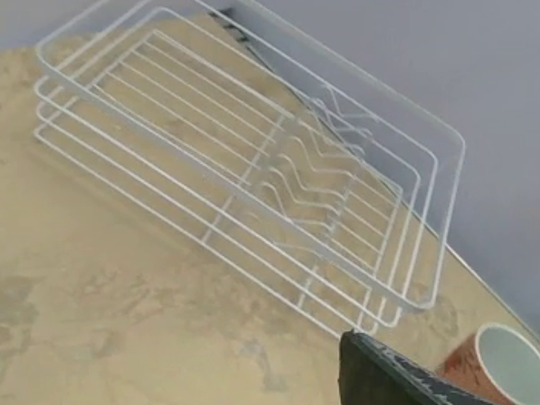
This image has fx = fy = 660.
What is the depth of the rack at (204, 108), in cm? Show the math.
Actual size ≈ 52.9 cm
Opposite edges: (73, 19), (441, 263)
Apparent size = √((441 − 73)² + (263 − 19)²) = 442 px
Depth = focal length × actual size ÷ apparent size = 660 × 52.9 ÷ 442 = 79.0 cm
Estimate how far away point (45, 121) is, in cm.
66.8
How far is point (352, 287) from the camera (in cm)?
70.3
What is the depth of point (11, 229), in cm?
58.3
